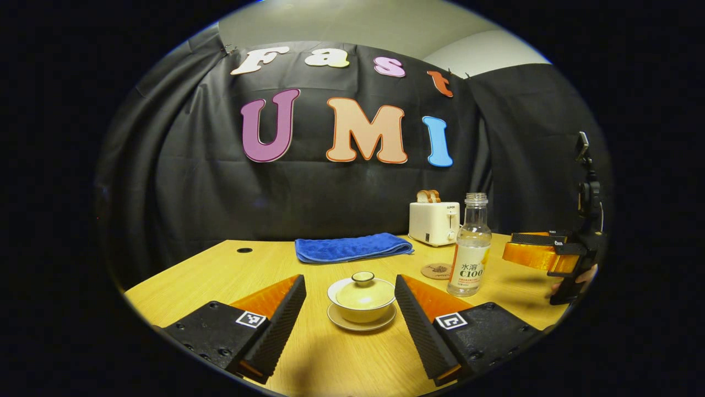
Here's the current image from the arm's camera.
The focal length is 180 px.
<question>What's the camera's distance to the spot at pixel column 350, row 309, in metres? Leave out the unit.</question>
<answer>0.152</answer>
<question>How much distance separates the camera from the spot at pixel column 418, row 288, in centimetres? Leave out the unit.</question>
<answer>11.8</answer>
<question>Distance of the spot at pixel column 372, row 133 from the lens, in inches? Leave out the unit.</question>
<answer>25.9</answer>
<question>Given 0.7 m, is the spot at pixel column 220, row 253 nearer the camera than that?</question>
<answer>yes</answer>
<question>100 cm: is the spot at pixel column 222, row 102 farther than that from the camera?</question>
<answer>no</answer>
